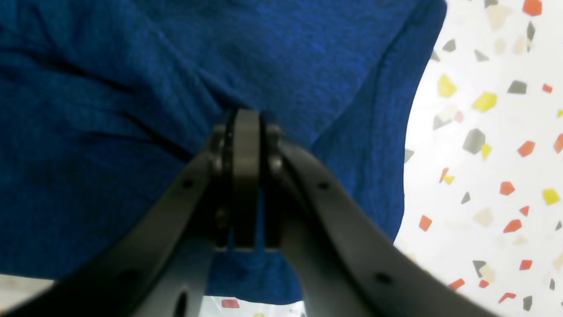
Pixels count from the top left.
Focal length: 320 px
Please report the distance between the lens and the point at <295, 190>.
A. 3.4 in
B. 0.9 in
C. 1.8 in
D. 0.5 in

A

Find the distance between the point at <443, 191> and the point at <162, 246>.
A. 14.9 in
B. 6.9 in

B

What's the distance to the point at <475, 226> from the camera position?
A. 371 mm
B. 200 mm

B

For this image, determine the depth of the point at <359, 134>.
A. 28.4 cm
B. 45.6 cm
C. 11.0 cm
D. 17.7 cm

D

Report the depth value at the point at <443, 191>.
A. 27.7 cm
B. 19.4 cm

B

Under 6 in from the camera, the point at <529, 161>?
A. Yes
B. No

B

